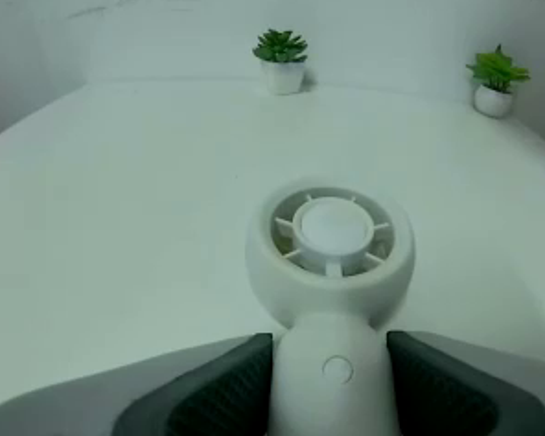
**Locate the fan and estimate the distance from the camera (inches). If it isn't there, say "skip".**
x=332, y=240, 3.9 inches

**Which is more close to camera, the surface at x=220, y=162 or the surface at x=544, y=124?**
surface at x=220, y=162

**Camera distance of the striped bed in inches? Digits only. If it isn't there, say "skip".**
skip

